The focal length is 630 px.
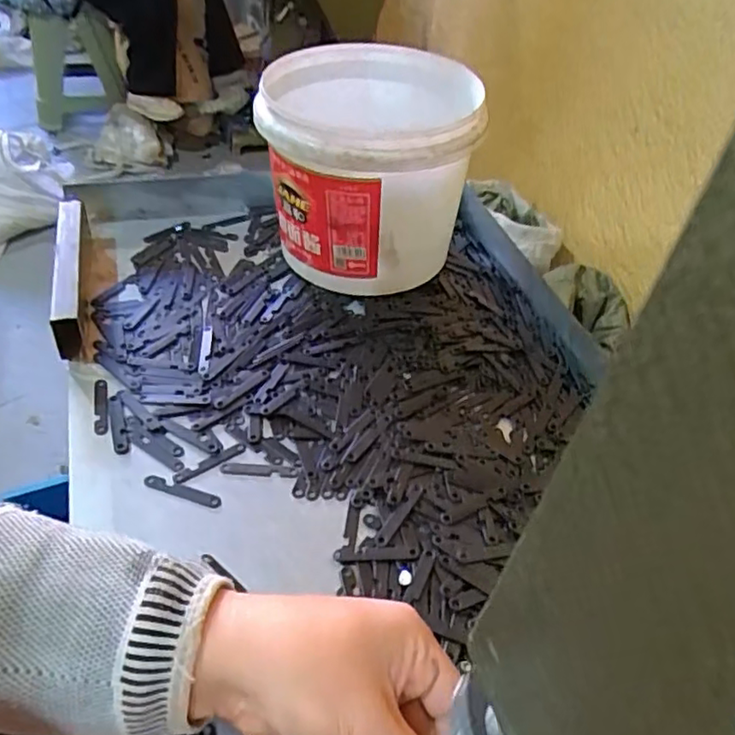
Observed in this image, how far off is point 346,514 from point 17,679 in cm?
20.8

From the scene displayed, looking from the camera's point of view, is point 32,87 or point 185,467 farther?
point 32,87

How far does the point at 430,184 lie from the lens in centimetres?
49.2

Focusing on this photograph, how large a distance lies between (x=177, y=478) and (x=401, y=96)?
1.401ft

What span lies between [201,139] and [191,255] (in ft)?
6.365

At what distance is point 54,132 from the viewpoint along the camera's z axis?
95.75 inches

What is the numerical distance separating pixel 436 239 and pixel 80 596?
16.07 inches

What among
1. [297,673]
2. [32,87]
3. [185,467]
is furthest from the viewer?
[32,87]

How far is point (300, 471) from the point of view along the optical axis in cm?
43.0

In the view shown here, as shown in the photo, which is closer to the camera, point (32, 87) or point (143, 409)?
point (143, 409)

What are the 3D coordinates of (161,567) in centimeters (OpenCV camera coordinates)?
(-8.5, 8.3, 26.4)

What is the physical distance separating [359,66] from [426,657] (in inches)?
19.89

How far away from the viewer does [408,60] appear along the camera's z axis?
0.576 m

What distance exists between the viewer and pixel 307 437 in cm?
45.0

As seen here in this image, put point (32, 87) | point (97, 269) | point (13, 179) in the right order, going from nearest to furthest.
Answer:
point (97, 269), point (13, 179), point (32, 87)

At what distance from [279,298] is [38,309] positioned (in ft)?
4.393

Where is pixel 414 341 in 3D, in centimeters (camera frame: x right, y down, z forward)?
(3.9, -2.2, 53.3)

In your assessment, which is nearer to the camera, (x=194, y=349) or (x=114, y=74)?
(x=194, y=349)

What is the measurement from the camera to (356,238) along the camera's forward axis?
52.2 centimetres

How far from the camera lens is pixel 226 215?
2.117 feet

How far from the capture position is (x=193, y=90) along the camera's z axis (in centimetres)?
256.7

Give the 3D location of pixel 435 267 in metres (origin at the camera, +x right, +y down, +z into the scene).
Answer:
(0.063, -0.092, 0.584)

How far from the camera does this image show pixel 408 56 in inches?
22.57
